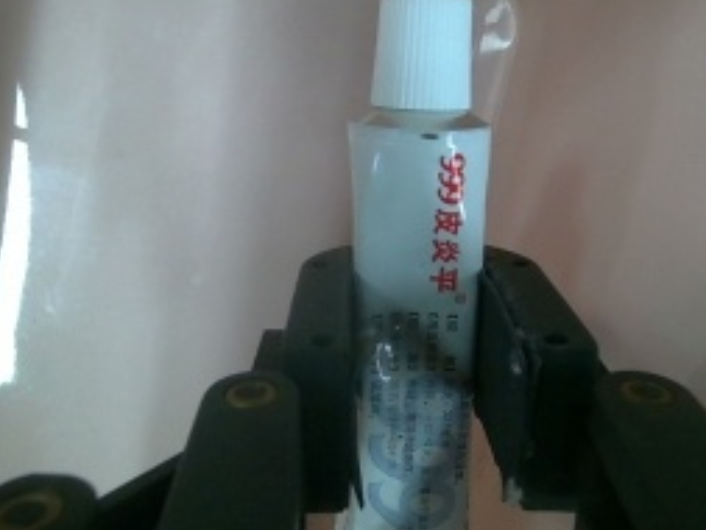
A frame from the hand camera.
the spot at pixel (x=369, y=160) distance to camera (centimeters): 9.0
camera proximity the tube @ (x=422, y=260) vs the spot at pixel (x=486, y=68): tube @ (x=422, y=260)
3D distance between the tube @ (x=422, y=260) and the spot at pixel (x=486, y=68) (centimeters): 10.1
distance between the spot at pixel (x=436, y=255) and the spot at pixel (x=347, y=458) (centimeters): 3.2
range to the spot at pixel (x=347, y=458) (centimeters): 7.7
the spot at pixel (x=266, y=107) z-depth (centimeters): 15.7
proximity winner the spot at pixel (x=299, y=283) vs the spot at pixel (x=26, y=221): spot at pixel (x=299, y=283)
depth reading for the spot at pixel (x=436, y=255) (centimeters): 9.1
